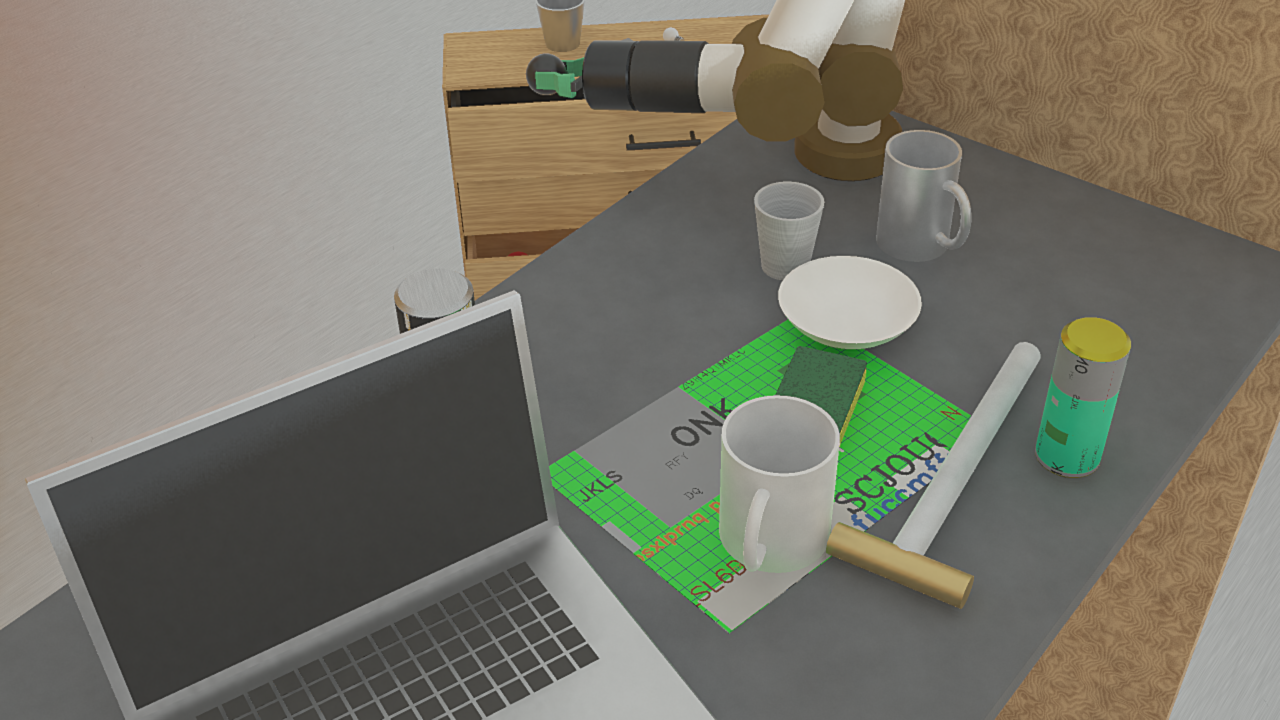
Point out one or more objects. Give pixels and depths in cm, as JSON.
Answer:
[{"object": "cup", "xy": [787, 235], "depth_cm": 134.7}, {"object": "bowl", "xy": [849, 301], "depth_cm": 135.5}]

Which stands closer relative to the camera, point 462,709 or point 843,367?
point 462,709

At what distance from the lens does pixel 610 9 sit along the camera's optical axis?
384.6 cm

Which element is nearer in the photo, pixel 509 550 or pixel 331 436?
pixel 331 436

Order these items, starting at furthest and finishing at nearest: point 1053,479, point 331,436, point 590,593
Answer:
point 1053,479, point 590,593, point 331,436

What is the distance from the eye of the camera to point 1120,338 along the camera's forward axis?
1106mm

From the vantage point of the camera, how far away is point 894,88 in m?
1.457

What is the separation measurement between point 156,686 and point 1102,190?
104.9 cm

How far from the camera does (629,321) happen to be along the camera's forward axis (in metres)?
1.346

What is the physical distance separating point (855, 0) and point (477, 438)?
64.6cm

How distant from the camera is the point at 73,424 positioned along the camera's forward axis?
2616mm

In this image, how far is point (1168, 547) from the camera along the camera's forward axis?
5.595 ft

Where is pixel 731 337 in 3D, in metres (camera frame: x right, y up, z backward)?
(0.085, 0.021, -1.326)

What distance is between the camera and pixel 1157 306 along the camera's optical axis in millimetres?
1350

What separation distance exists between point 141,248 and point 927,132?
2122 millimetres

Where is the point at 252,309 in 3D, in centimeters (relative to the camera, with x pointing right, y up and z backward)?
(-78.0, 10.2, -286.9)

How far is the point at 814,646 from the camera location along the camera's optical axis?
1.051m

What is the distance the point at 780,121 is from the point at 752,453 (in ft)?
1.335
